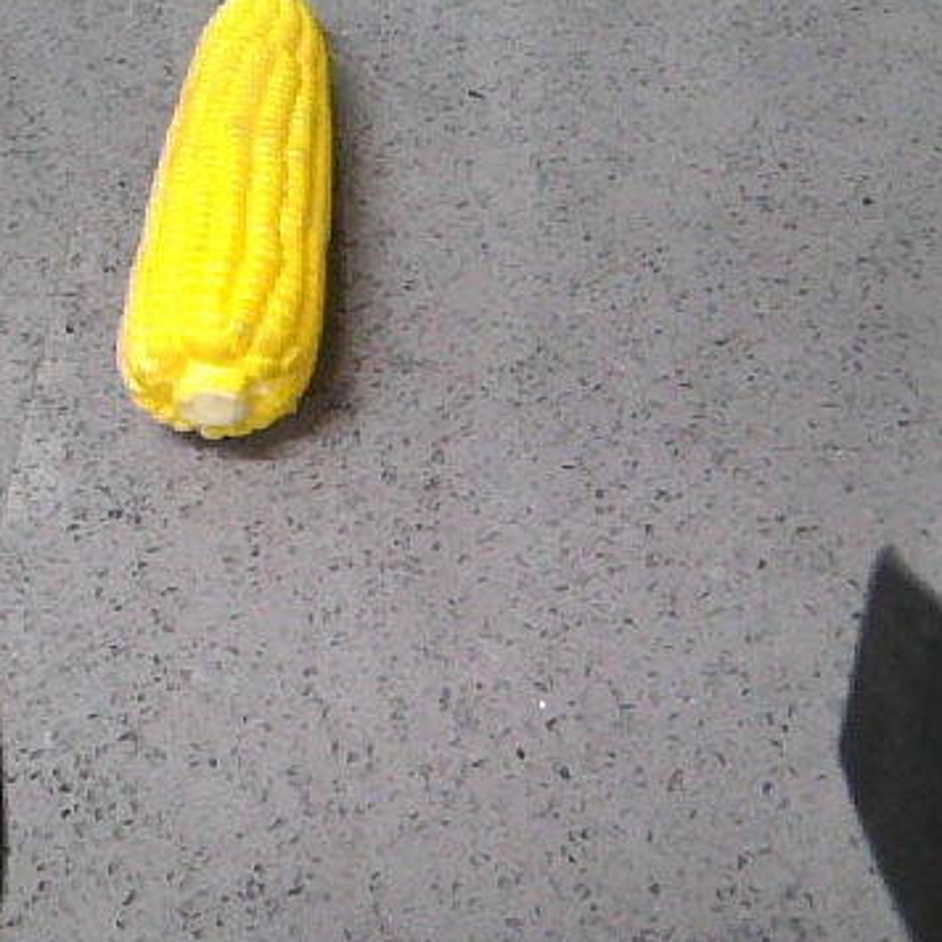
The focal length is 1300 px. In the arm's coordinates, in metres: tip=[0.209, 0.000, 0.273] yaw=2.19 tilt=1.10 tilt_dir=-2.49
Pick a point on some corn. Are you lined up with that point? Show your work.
Corn: at (218, 350)
Spot straight below the gripper: below the picture
Gap right in the picture ≈ -0.054 m
Gap up in the picture ≈ 0.155 m
Picture right, in the arm's axes = (cos(yaw), sin(yaw)) = (cos(2.19), sin(2.19)) = (-0.580, 0.814)
Picture up, in the arm's axes = (-sin(yaw), cos(yaw)) = (-0.814, -0.580)
Move = gap right × picture right + gap up × picture up = -0.054 × (-0.580, 0.814) + 0.155 × (-0.814, -0.580) = (-0.095, -0.134) m
New position = tip + move = (0.209, 0.000) + (-0.095, -0.134) = (0.114, -0.134) m
Distance to move = √((-0.095)² + (-0.134)²) = 0.164 m
Lined up (within 0.02 m)? 0.164 ≥ 0.02, so no
